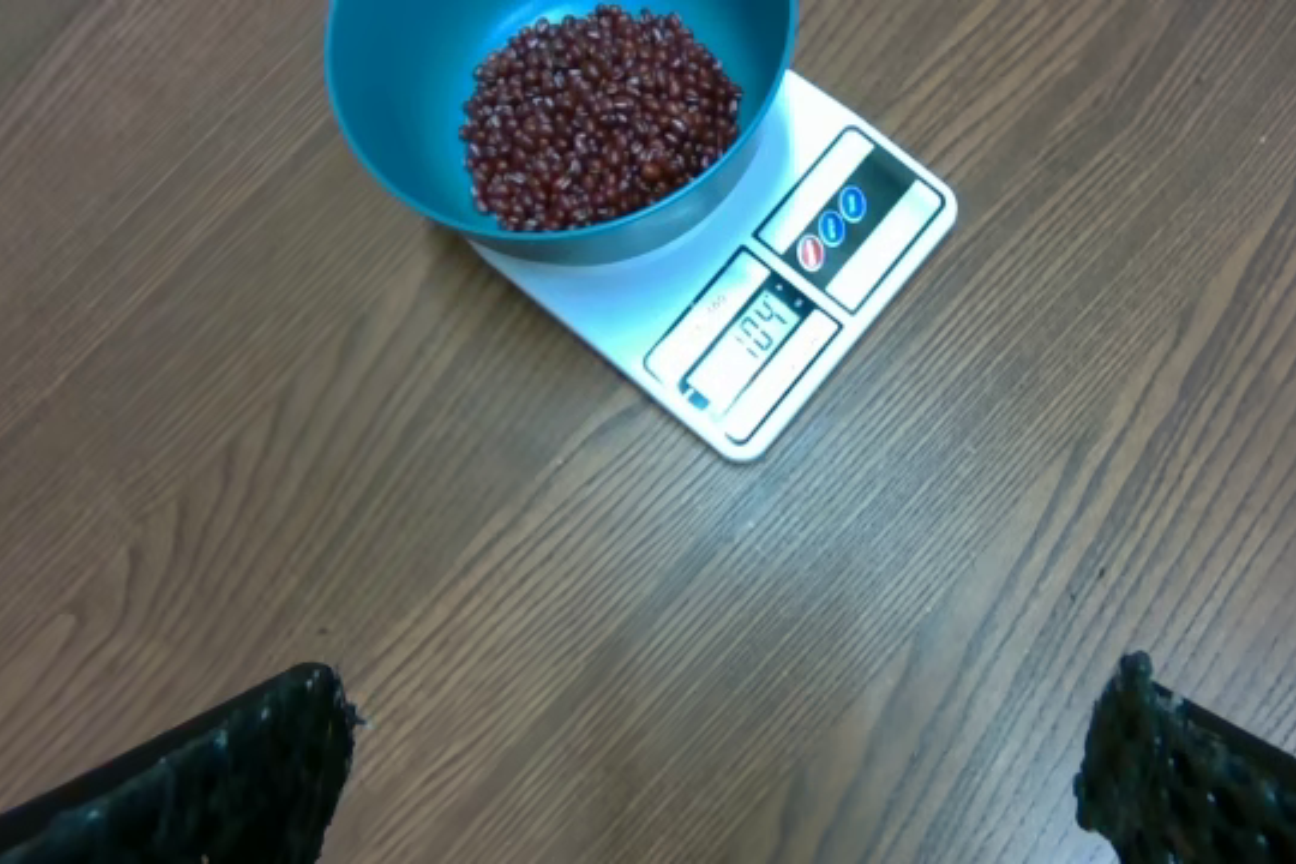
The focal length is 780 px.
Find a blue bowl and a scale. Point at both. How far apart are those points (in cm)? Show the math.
Blue bowl: at (409, 46), depth ≈ 30.6 cm
Scale: at (723, 315), depth ≈ 32.8 cm
Gap in the image plane ≈ 16.2 cm
Depth gap = 32.8 − 30.6 = 2.2 cm
Distance = √(gap in the image plane² + depth gap²) = √(16.2² + 2.2²) = 16.3 cm
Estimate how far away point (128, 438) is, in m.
0.360
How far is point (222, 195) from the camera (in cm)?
38.3
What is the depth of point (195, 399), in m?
0.362
